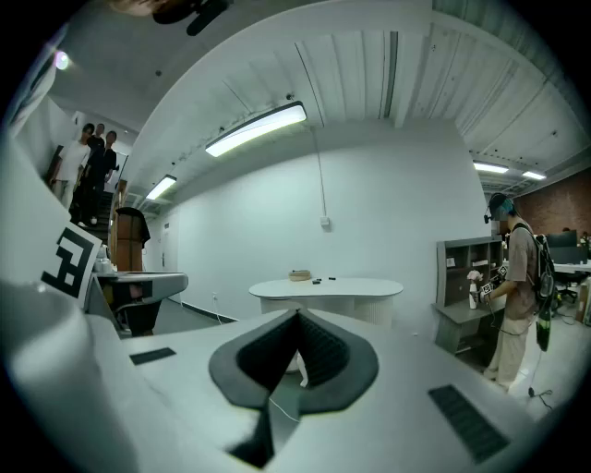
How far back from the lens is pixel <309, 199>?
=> About 5.2ft from the camera.
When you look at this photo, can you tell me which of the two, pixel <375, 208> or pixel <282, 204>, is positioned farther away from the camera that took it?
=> My answer is pixel <282, 204>.
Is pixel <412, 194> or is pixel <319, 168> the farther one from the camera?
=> I'd go with pixel <319, 168>.
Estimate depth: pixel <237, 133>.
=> That's 4.1ft.
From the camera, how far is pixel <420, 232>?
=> Close to 3.8ft.
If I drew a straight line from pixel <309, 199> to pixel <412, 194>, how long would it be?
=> ~3.8ft
